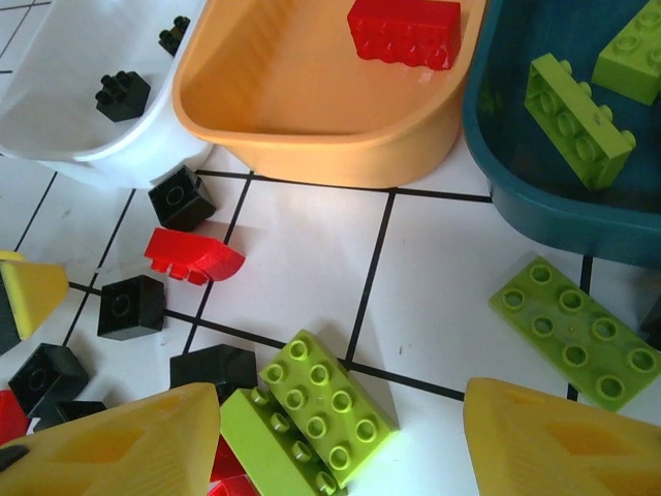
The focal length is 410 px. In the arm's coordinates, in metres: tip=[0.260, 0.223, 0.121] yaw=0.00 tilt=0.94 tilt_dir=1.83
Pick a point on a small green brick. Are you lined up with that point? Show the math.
Small green brick: at (609, 364)
Where the gripper would land if lowered straight down: (418, 421)
Gap right in the picture ≈ 0.080 m
Gap up in the picture ≈ 0.019 m
Picture right, in the arm's axes = (cos(yaw), sin(yaw)) = (cos(0.00), sin(0.00)) = (1.000, 0.000)
Picture up, in the arm's axes = (-sin(yaw), cos(yaw)) = (0.000, 1.000)
Move = gap right × picture right + gap up × picture up = 0.080 × (1.000, 0.000) + 0.019 × (0.000, 1.000) = (0.080, 0.019) m
Goal = tip + move = (0.260, 0.223) + (0.080, 0.019) = (0.340, 0.242) m
Length of the move = √(0.080² + 0.019²) = 0.082 m
Lined up (within 0.02 m)? 0.082 ≥ 0.02, so no
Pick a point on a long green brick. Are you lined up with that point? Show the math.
Long green brick: at (576, 126)
Where the gripper would land if lowered straight down: (418, 421)
Gap right in the picture ≈ 0.090 m
Gap up in the picture ≈ 0.122 m
Picture right, in the arm's axes = (cos(yaw), sin(yaw)) = (cos(0.00), sin(0.00)) = (1.000, 0.000)
Picture up, in the arm's axes = (-sin(yaw), cos(yaw)) = (0.000, 1.000)
Move = gap right × picture right + gap up × picture up = 0.090 × (1.000, 0.000) + 0.122 × (0.000, 1.000) = (0.090, 0.122) m
Goal = tip + move = (0.260, 0.223) + (0.090, 0.122) = (0.350, 0.345) m
Length of the move = √(0.090² + 0.122²) = 0.152 m
Lined up (within 0.02 m)? 0.152 ≥ 0.02, so no
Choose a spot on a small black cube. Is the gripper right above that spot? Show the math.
Small black cube: at (131, 312)
Where the gripper would land if lowered straight down: (418, 421)
Gap right in the picture ≈ -0.156 m
Gap up in the picture ≈ 0.061 m
Picture right, in the arm's axes = (cos(yaw), sin(yaw)) = (cos(0.00), sin(0.00)) = (1.000, 0.000)
Picture up, in the arm's axes = (-sin(yaw), cos(yaw)) = (0.000, 1.000)
Move = gap right × picture right + gap up × picture up = -0.156 × (1.000, 0.000) + 0.061 × (0.000, 1.000) = (-0.156, 0.061) m
Goal = tip + move = (0.260, 0.223) + (-0.156, 0.061) = (0.104, 0.284) m
Length of the move = √((-0.156)² + 0.061²) = 0.168 m
Lined up (within 0.02 m)? 0.168 ≥ 0.02, so no
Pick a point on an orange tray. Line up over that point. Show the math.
Orange tray: at (274, 85)
Where the gripper would land if lowered straight down: (418, 421)
Gap right in the picture ≈ -0.076 m
Gap up in the picture ≈ 0.222 m
Picture right, in the arm's axes = (cos(yaw), sin(yaw)) = (cos(0.00), sin(0.00)) = (1.000, 0.000)
Picture up, in the arm's axes = (-sin(yaw), cos(yaw)) = (0.000, 1.000)
Move = gap right × picture right + gap up × picture up = -0.076 × (1.000, 0.000) + 0.222 × (0.000, 1.000) = (-0.076, 0.222) m
Goal = tip + move = (0.260, 0.223) + (-0.076, 0.222) = (0.184, 0.445) m
Length of the move = √((-0.076)² + 0.222²) = 0.235 m
Already lined up (within 0.02 m)? 0.235 ≥ 0.02, so no
